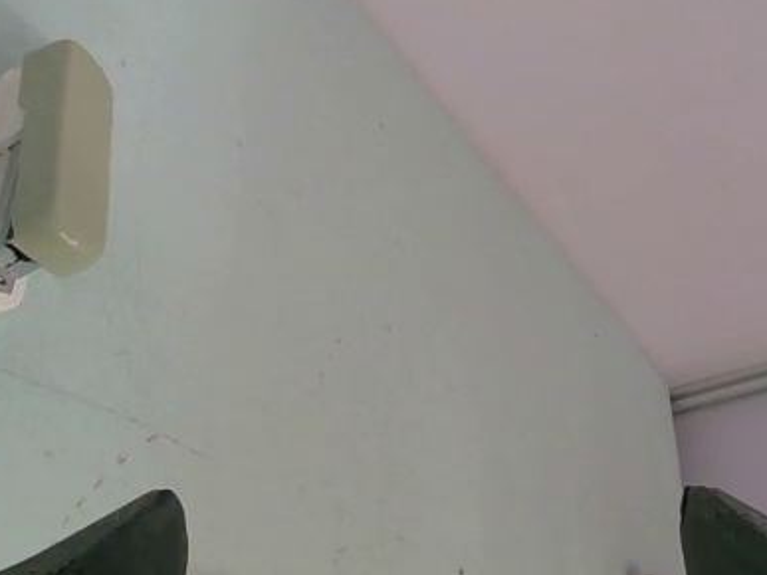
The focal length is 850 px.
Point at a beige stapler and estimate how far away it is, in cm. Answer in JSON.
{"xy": [30, 213], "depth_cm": 27.6}
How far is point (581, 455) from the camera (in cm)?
76.4
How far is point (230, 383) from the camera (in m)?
0.41
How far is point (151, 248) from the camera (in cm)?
38.4
